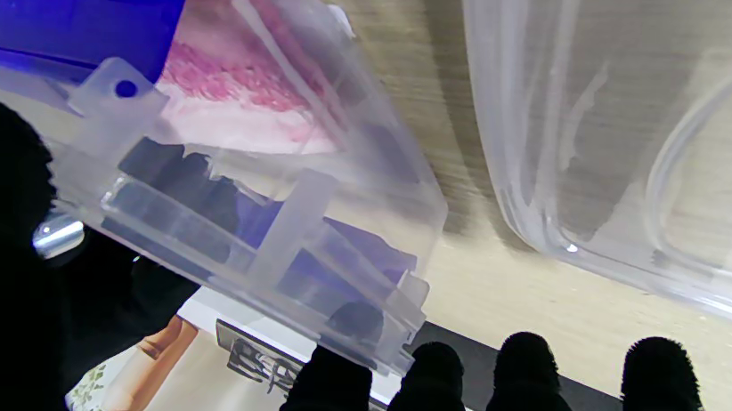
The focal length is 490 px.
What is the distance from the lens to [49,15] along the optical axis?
0.122 metres

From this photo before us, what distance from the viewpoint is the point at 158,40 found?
0.313 ft

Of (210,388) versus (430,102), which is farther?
(210,388)

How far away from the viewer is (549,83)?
3.96 inches

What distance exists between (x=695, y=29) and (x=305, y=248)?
0.080 m

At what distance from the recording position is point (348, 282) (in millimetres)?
111

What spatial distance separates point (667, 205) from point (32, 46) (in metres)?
0.165

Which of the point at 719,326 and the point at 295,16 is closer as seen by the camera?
the point at 295,16

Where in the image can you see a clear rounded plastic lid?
[695,76]

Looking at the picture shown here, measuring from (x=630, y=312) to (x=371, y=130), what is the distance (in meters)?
0.145

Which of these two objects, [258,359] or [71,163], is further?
[258,359]

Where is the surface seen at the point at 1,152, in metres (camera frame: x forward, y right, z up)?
(0.064, -0.048, 0.007)

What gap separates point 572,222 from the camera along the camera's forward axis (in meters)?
0.146

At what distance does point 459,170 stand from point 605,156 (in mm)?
55

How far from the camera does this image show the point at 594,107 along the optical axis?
0.101m

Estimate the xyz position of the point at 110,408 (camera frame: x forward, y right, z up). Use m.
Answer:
(0.630, -0.328, -0.261)

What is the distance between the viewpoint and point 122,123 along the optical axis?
83mm

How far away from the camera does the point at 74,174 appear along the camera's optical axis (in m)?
0.078
